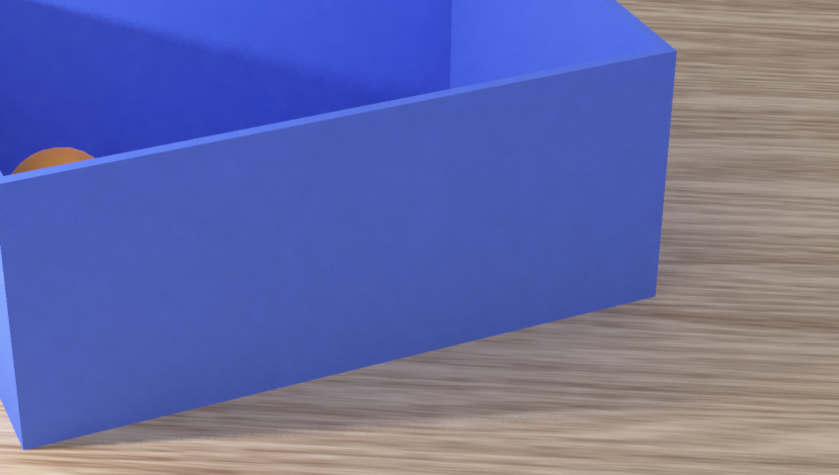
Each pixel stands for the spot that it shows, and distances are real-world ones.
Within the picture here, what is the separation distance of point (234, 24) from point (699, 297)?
372mm

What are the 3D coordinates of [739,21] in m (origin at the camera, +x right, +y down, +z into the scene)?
(0.252, -0.170, 1.607)

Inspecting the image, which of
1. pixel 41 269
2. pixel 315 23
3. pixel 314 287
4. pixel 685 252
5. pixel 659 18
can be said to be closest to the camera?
pixel 41 269

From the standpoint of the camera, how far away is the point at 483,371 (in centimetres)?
120.0

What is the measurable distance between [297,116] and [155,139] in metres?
0.104

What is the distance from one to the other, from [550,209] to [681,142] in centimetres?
26.5

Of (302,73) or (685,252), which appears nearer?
(685,252)

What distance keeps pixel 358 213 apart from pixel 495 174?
0.278 ft

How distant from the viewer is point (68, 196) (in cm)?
106.3

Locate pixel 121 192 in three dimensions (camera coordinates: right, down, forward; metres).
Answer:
(-0.157, -0.024, 1.075)

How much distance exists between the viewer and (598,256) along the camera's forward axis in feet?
4.050

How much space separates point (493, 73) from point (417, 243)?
274 millimetres

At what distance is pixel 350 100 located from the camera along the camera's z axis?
4.797 feet

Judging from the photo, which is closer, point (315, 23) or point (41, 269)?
point (41, 269)

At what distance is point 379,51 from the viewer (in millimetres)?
1452

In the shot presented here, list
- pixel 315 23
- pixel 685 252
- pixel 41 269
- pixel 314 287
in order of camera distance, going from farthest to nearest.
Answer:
pixel 315 23 > pixel 685 252 > pixel 314 287 > pixel 41 269

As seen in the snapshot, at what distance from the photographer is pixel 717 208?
1.362 m

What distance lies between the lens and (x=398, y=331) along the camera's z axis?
1199mm

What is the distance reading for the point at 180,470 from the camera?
1.117 meters

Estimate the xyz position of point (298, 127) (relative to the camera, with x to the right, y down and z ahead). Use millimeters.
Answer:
(-65, -59, 1100)

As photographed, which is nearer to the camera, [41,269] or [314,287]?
[41,269]

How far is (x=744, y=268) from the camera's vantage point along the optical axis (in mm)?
1299

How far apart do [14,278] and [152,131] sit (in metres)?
0.348
